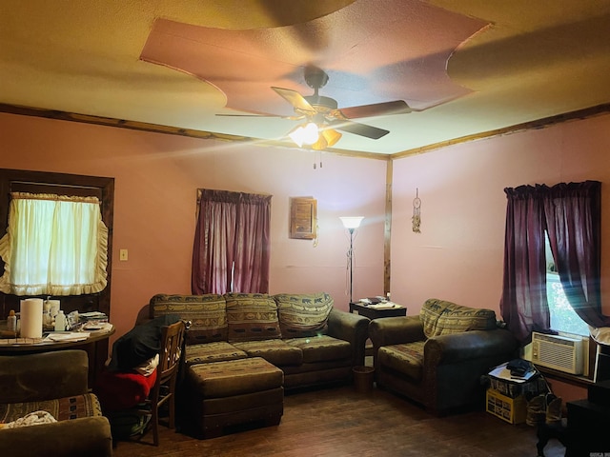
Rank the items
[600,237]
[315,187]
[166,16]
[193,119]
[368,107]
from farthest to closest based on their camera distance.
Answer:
[315,187], [193,119], [600,237], [368,107], [166,16]

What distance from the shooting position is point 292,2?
211cm

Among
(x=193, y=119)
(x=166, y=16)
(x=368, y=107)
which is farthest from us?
(x=193, y=119)

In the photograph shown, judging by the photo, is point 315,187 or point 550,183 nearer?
point 550,183

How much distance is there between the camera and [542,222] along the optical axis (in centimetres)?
406

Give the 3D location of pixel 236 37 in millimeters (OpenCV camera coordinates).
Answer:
(-381, -1068, 2570)

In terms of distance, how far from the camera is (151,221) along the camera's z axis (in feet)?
15.4

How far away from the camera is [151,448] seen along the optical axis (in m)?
3.19

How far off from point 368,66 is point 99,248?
3.05 meters

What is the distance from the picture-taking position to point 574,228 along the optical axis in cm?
380

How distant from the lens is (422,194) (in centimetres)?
554

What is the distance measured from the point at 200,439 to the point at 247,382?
0.51m

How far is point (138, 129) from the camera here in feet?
15.2

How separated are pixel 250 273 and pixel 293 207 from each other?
0.95m

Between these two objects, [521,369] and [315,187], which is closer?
[521,369]

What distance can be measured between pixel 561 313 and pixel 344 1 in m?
3.33

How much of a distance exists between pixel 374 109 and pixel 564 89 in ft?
4.92

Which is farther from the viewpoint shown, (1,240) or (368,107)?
(1,240)

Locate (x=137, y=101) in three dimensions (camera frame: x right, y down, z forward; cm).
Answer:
(-141, -107, 388)

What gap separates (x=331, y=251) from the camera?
5734mm

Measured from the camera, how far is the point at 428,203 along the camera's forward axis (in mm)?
5449

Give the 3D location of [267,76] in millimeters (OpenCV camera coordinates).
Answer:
(-263, -1061, 3211)

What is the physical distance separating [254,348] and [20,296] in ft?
7.00
